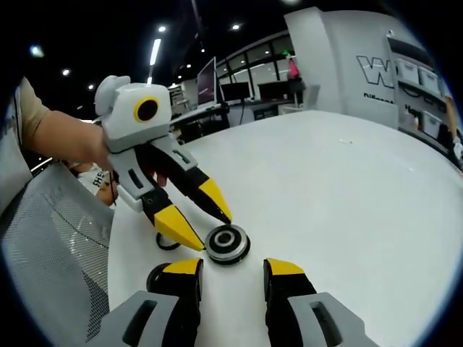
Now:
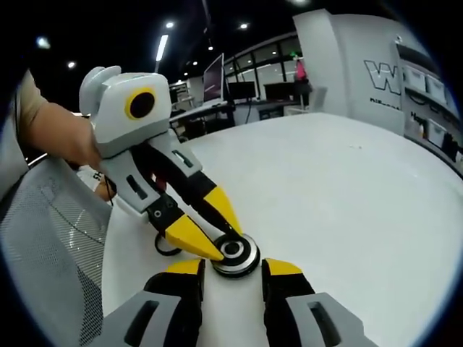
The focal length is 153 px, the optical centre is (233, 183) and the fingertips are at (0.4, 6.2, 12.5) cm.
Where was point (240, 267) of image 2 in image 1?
[232, 254]
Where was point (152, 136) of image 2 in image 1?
[154, 138]
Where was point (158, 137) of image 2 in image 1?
[159, 139]
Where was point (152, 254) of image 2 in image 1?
[153, 249]
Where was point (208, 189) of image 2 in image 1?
[203, 180]
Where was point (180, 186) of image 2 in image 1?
[178, 179]
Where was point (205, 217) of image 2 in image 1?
[199, 206]
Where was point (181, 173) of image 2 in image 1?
[180, 167]
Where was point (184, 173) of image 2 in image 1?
[182, 167]
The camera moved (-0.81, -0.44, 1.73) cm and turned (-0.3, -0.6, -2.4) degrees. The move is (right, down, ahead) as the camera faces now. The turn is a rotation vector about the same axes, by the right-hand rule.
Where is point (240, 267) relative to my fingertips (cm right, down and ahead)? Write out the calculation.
Same point in image 1: (232, 254)
Lens distortion: too large to triangulate
Estimated depth ≈ 10.8 cm
Right of the camera ≈ 0.6 cm
Down from the camera ≈ 6.5 cm
From the fingertips = (right, down, depth) - fingertips = (0.6, 6.5, 10.8) - (0.4, 6.2, 12.5) = (0.2, 0.3, -1.7) cm
Between the fingers? yes
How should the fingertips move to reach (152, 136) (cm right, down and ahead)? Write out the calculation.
Same point in image 1: (154, 138)
Lens distortion: too large to triangulate
Estimated depth ≈ 13.1 cm
Right of the camera ≈ -8.0 cm
Down from the camera ≈ -4.7 cm
From the fingertips = (right, down, depth) - fingertips = (-8.0, -4.7, 13.1) - (0.4, 6.2, 12.5) = (-8.4, -10.9, 0.6) cm
Between the fingers? no
